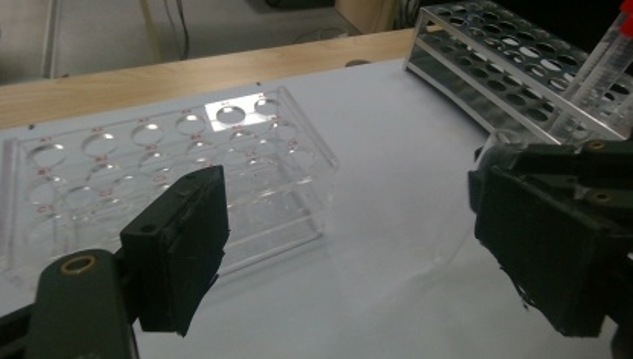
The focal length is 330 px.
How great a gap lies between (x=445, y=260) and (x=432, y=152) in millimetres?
113

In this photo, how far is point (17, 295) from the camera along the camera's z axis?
0.188 meters

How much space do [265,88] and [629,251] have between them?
1.049ft

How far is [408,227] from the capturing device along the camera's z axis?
0.814 feet

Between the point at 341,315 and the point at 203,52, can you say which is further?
the point at 203,52

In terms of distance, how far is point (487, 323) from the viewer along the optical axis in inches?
8.10

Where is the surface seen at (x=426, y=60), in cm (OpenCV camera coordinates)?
(12.8, -13.8, 38.0)

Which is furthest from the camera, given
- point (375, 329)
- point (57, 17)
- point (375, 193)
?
point (57, 17)

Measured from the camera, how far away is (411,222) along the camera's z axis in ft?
0.825

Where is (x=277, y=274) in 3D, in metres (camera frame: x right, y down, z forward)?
(-0.025, 0.061, 0.213)

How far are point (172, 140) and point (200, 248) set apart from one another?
0.120 m

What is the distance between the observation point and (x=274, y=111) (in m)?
0.209

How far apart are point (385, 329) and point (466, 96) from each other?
0.253 m

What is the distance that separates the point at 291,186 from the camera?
17.6 centimetres

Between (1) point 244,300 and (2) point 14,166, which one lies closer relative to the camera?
(2) point 14,166

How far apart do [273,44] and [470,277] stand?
1.768 metres

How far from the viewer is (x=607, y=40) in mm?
264

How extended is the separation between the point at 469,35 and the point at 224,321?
32.1 cm

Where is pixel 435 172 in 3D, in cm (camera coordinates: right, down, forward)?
(10.5, -0.6, 29.1)

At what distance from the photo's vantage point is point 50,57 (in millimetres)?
1483

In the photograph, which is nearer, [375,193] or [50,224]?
[50,224]

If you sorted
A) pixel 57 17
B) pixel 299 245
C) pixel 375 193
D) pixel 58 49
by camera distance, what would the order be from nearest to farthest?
pixel 299 245 < pixel 375 193 < pixel 58 49 < pixel 57 17

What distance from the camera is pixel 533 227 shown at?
81 millimetres
